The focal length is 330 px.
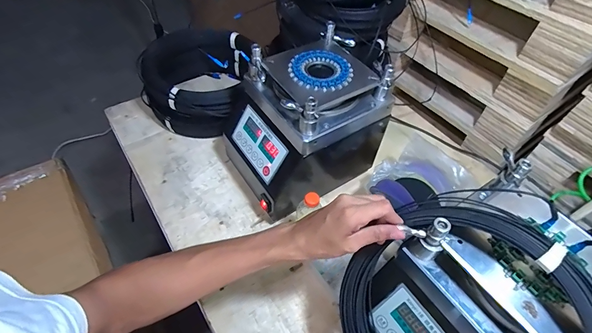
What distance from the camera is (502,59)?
0.815 metres

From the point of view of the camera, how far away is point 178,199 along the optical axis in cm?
74.2

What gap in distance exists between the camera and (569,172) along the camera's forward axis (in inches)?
30.40

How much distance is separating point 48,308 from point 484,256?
1.516 feet

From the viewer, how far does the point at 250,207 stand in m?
0.735

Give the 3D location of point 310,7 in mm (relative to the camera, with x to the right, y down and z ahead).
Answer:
(39, -420, 865)

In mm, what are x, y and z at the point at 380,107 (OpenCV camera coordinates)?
(161, -114, 625)

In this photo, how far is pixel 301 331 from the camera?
57.8 centimetres

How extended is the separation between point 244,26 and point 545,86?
113.9cm

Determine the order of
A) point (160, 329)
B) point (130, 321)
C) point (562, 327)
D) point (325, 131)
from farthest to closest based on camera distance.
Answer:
point (160, 329) > point (325, 131) > point (130, 321) > point (562, 327)

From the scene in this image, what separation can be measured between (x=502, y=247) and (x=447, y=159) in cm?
28.1

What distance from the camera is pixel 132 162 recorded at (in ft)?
2.653

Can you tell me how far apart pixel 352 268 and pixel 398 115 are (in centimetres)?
59.6

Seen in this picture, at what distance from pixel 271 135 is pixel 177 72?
1.655ft

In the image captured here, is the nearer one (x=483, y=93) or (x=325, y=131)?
(x=325, y=131)

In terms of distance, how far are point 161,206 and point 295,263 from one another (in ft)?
1.105

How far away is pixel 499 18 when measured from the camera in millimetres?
925

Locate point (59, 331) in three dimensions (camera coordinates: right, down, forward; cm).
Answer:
(-20.9, 14.6, 29.0)

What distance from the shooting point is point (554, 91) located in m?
0.759

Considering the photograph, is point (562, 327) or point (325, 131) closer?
point (562, 327)

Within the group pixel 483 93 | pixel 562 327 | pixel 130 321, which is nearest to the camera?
pixel 562 327

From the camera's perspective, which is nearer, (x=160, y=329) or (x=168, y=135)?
(x=168, y=135)

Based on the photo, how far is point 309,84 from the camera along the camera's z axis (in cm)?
57.9
